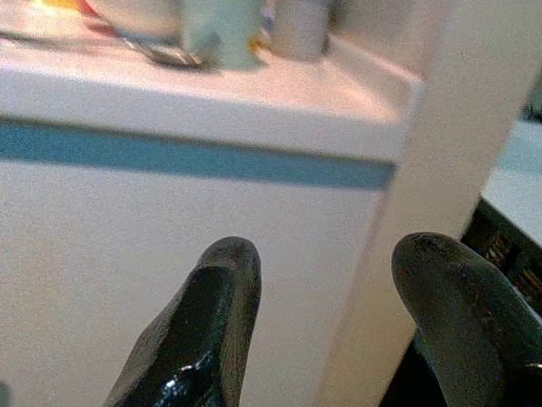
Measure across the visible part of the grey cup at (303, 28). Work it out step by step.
Real size ≈ 7.9 cm
Endpoints: (274, 23), (327, 32)
Apparent size = √((327 - 274)² + (32 - 23)²) = 54 px
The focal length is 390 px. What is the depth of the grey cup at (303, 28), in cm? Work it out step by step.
Distance from the camera = focal length · real size / apparent size = 390 · 7.9 / 54 = 57.1 cm
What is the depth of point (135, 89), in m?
0.282
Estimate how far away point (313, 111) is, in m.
0.313
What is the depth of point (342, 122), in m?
0.319
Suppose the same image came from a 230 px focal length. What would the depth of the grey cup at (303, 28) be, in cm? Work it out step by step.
Distance from the camera = focal length · real size / apparent size = 230 · 7.9 / 54 = 33.6 cm
